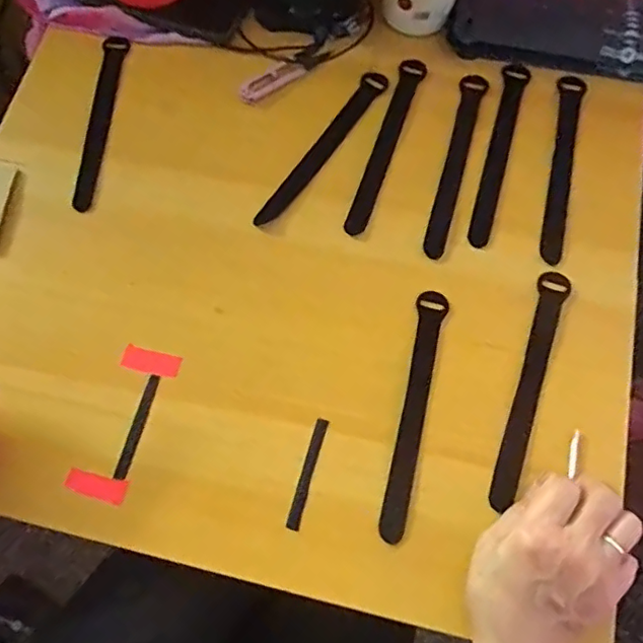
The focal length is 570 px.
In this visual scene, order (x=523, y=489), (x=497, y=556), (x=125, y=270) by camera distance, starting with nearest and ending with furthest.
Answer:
(x=497, y=556) < (x=523, y=489) < (x=125, y=270)

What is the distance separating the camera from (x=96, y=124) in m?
0.55

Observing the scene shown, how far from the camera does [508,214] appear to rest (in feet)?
1.66

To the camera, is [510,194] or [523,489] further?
[510,194]

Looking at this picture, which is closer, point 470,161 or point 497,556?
point 497,556

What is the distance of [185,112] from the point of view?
1.764 ft

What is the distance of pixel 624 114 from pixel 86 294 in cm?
50.8

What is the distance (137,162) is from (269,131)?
0.12 metres

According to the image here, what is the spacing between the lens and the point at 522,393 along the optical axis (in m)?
0.45

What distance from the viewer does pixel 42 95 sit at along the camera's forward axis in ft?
1.82

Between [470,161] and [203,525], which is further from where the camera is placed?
[470,161]

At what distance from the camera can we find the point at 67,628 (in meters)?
0.45

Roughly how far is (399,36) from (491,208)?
0.21 meters

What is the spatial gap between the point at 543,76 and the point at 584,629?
18.63 inches

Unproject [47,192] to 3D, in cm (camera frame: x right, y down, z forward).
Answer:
(-25.3, -11.9, 52.4)

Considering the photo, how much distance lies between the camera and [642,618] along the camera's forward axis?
2.993 feet

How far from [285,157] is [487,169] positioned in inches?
7.22

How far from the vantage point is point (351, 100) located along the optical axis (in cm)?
55.1

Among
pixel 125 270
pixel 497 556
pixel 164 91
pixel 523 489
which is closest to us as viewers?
pixel 497 556

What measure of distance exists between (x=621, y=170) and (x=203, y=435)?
0.42 m

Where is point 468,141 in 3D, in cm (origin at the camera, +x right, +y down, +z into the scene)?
(13.4, -16.5, 53.2)

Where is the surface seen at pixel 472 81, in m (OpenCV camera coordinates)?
(0.144, -0.230, 0.557)

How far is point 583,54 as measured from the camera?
22.46 inches
